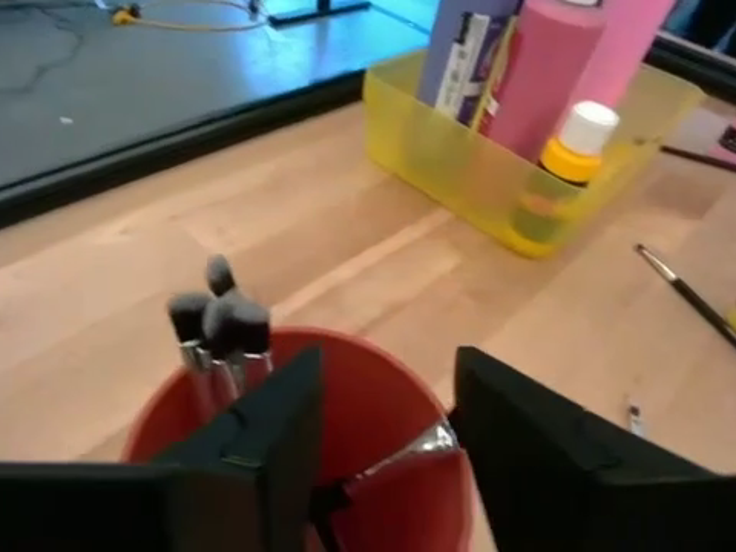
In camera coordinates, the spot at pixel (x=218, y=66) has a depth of 2245 mm.
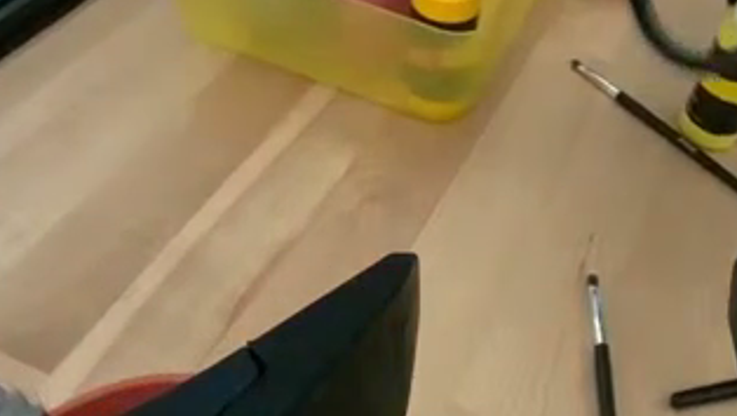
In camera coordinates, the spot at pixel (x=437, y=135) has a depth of 396 mm.
